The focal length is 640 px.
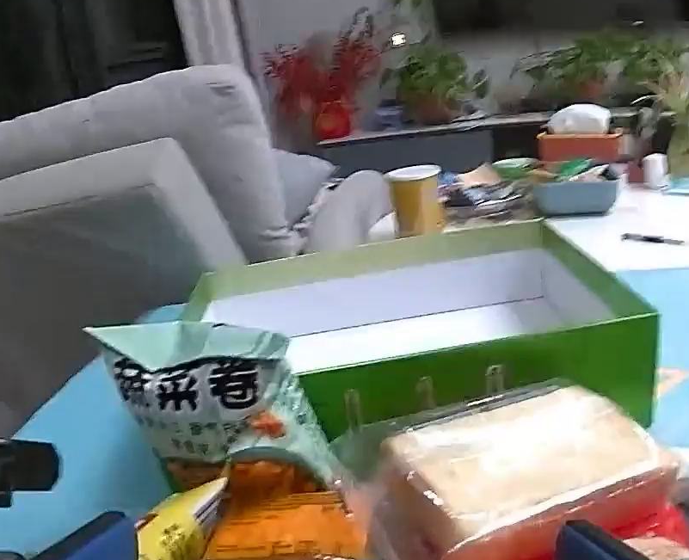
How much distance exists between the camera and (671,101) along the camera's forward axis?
44.30 inches

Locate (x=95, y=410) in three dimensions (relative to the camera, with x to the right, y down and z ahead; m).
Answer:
(-0.191, 0.096, 0.457)

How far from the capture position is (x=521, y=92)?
2.437 metres

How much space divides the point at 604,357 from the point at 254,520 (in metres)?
0.189

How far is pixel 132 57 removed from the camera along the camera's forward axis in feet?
6.949

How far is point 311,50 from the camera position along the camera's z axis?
253.2cm

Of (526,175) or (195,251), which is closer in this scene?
(195,251)

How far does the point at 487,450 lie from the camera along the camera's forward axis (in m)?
0.245

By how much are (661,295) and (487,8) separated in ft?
7.152

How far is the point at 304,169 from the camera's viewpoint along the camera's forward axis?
0.952m

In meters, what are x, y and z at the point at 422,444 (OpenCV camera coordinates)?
(0.032, 0.066, 0.251)

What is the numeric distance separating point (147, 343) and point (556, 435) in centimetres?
17.3

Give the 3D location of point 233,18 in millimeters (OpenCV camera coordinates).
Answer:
(-429, -1037, 2343)

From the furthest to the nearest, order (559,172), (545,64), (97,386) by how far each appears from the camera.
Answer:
1. (545,64)
2. (559,172)
3. (97,386)

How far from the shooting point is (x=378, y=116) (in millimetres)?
2548

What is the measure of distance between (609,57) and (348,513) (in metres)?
2.381

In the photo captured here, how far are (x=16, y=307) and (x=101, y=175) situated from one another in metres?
0.253

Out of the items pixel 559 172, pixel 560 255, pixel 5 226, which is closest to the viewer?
pixel 560 255

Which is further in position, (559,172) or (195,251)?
(559,172)

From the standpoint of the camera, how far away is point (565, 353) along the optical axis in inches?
11.93

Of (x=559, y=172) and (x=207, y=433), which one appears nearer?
(x=207, y=433)

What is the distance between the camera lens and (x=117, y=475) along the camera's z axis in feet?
1.212

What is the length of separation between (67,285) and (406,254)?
0.405 meters
